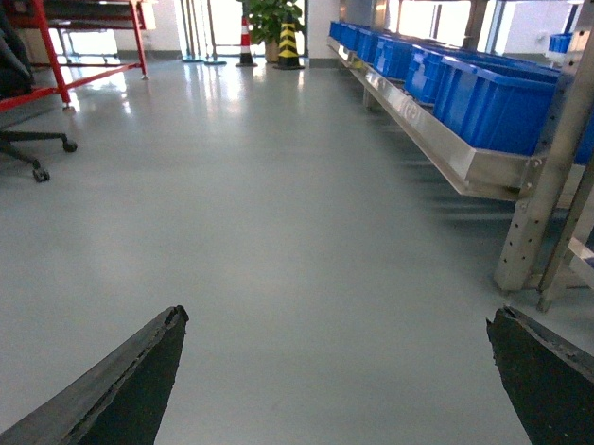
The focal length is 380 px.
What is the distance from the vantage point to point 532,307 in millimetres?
919

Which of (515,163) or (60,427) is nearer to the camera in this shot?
(60,427)

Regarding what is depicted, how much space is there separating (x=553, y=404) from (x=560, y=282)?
3.164ft

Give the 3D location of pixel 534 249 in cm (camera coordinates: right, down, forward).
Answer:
(55.5, 6.4, 87.1)

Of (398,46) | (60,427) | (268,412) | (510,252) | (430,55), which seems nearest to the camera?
(60,427)

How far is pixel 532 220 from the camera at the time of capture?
2.728 feet

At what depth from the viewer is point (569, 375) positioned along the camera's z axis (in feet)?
0.233

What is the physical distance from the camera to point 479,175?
0.833 m

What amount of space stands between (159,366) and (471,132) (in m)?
0.948

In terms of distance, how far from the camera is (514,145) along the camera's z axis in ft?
2.800

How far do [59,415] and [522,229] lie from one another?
95.9cm

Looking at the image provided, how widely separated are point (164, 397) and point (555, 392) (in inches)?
3.38

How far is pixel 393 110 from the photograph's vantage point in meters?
1.433

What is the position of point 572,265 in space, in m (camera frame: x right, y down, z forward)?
(0.587, 0.091, 0.793)

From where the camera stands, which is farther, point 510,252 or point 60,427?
point 510,252

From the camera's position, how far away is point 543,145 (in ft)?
2.540

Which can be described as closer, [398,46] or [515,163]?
[515,163]

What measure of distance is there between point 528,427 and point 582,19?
2.817 feet

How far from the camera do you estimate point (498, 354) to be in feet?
0.309

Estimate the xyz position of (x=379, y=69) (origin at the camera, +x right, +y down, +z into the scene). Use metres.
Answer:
(0.384, -0.712, 1.765)

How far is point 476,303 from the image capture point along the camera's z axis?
36.55 inches

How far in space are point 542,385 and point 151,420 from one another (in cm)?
8.6

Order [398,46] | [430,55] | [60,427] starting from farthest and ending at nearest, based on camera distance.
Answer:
[398,46] > [430,55] > [60,427]
